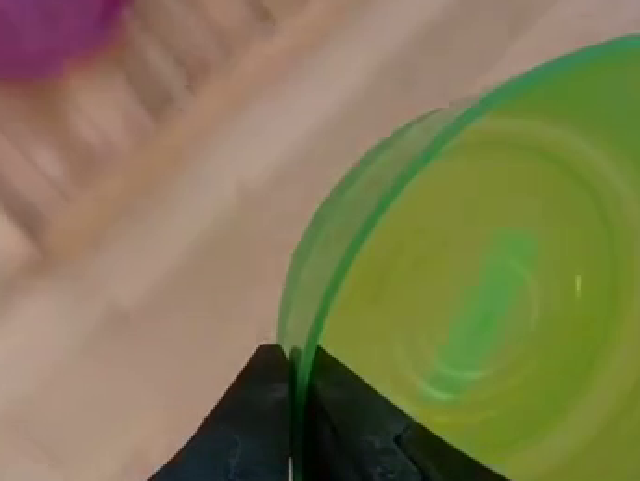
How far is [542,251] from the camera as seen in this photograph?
14.9 centimetres

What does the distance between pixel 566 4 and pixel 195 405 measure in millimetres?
334

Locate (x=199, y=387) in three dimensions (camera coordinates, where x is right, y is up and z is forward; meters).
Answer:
(-0.070, -0.085, 0.339)

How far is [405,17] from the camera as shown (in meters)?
0.362

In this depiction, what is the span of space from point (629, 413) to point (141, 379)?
24.9cm

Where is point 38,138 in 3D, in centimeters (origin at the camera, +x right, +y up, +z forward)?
(-14.5, 5.3, 29.5)

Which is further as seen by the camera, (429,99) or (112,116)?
(429,99)

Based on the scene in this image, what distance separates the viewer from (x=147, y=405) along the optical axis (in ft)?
1.082

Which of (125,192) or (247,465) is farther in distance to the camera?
(125,192)

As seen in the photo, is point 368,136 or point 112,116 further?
point 368,136

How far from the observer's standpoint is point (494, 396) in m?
0.153

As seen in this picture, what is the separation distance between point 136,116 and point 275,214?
94 millimetres

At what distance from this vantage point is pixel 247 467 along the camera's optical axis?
61 mm

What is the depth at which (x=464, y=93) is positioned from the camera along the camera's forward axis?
38.0 cm

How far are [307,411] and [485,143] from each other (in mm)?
74

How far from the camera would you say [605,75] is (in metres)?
0.123

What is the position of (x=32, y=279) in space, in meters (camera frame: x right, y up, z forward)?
(-0.153, -0.020, 0.302)

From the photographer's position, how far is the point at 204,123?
0.314 m

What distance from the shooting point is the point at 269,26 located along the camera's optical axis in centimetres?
32.9

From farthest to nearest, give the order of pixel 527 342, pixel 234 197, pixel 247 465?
pixel 234 197
pixel 527 342
pixel 247 465

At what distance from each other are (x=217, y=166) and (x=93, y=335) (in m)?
0.116

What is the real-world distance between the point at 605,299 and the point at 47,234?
257mm

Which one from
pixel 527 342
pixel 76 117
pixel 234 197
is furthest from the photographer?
pixel 234 197
